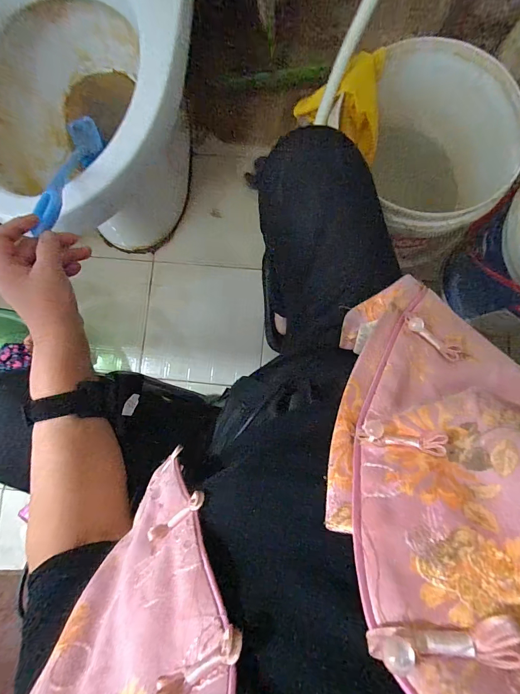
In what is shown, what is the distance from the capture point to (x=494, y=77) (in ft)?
1.765

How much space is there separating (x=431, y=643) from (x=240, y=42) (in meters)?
1.035

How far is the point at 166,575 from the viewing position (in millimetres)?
194

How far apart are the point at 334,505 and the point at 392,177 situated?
0.799 meters

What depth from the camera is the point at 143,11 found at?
0.514 metres

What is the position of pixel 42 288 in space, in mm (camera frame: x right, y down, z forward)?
(-212, -57, 334)

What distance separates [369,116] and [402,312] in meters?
0.525

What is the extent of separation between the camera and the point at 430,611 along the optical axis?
12.2 cm

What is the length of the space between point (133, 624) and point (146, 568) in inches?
1.12

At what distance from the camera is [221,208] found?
89.0 cm

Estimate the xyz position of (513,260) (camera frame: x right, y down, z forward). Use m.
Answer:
(0.417, -0.141, 0.562)

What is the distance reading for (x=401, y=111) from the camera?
683 millimetres

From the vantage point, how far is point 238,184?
87.7 cm

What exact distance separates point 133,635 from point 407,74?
0.871 metres

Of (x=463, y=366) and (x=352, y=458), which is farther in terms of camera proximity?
(x=463, y=366)

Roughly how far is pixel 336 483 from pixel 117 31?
880 mm

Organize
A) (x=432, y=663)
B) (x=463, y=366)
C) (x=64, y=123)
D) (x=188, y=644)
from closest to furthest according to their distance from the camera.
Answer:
1. (x=432, y=663)
2. (x=188, y=644)
3. (x=463, y=366)
4. (x=64, y=123)

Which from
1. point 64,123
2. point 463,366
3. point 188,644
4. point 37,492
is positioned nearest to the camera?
point 188,644

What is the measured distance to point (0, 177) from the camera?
1.759 feet

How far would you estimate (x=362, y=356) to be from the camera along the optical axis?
22.5cm

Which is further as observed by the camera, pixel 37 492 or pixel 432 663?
pixel 37 492

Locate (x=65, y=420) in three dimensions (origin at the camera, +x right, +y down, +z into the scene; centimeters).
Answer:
(-18.5, 7.0, 32.5)

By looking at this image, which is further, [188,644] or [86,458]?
[86,458]
